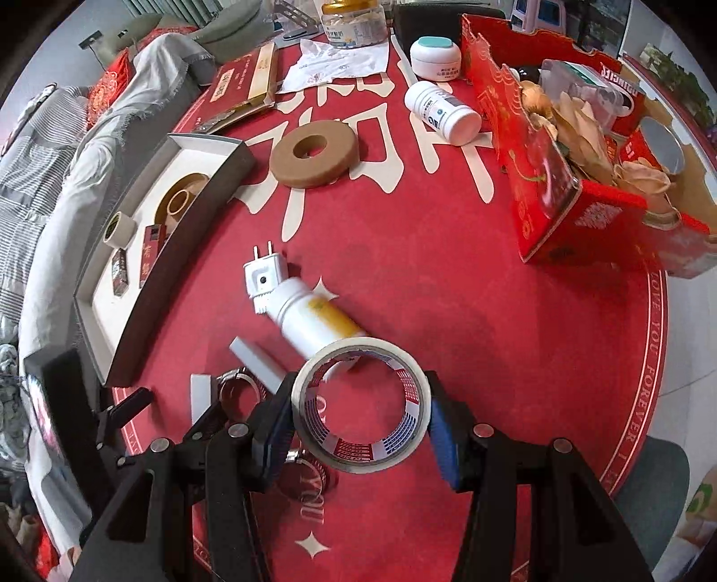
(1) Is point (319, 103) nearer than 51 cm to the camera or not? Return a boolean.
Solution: True
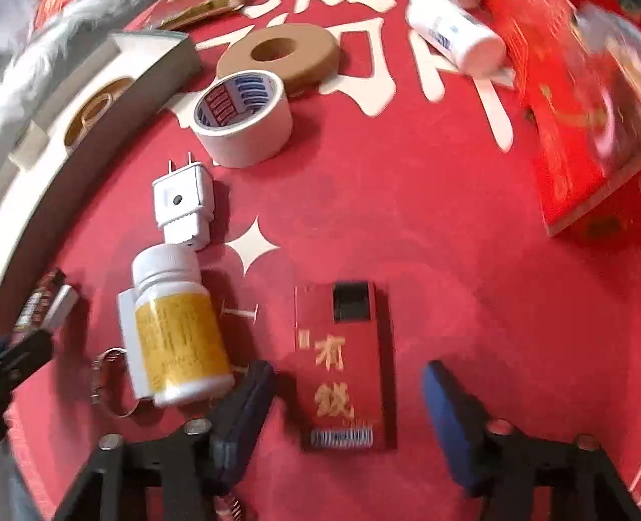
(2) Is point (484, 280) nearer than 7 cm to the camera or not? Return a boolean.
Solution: False
